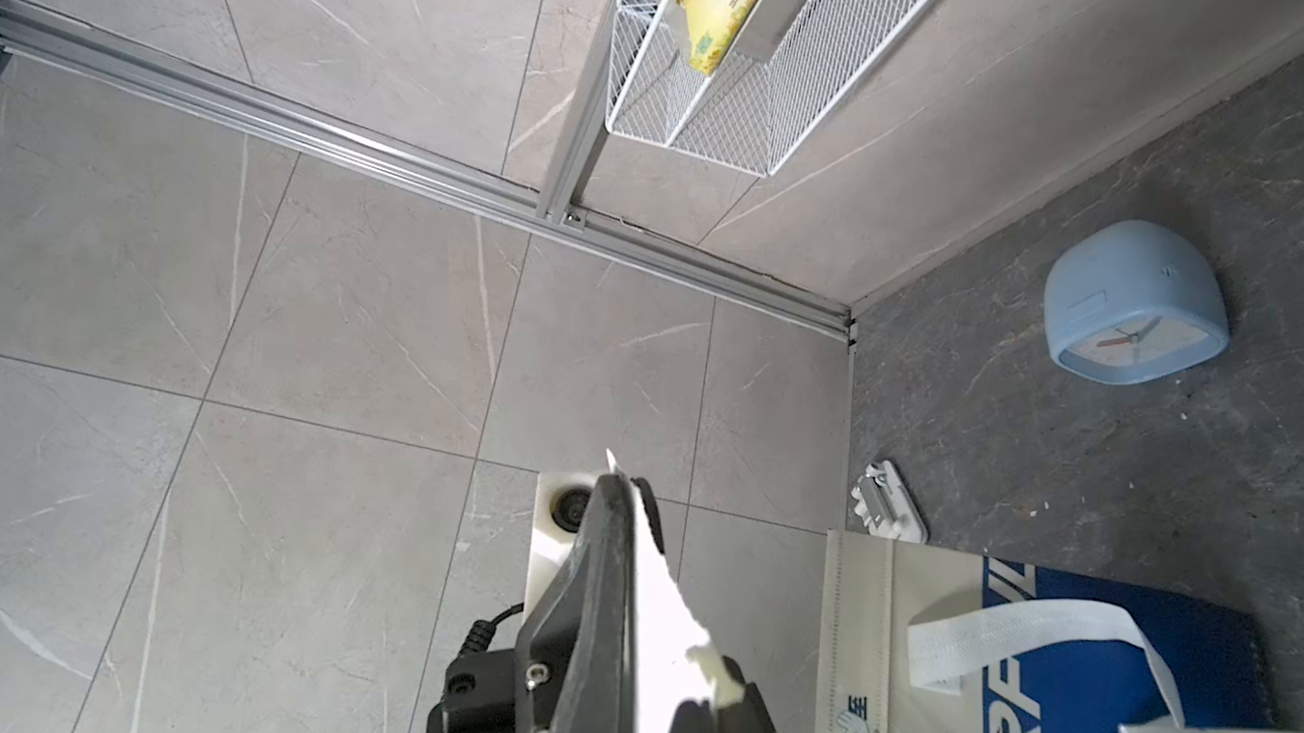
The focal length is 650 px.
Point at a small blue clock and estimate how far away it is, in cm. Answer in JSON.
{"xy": [1135, 317], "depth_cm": 40.6}
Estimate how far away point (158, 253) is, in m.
0.63
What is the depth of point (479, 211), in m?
0.77
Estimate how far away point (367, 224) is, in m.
0.72
